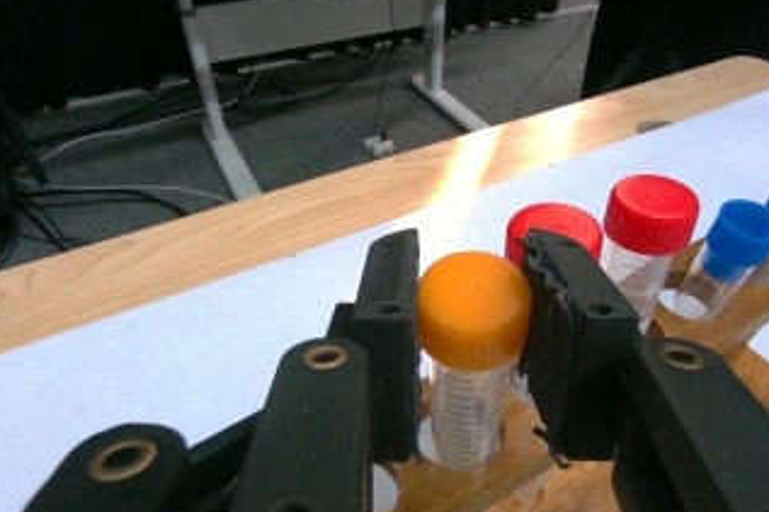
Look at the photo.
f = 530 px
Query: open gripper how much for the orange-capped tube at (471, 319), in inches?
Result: Approx. 0.6 in
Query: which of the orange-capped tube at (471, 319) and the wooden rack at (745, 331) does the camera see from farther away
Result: The wooden rack
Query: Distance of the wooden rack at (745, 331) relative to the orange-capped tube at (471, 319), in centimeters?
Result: Approx. 12.1 cm
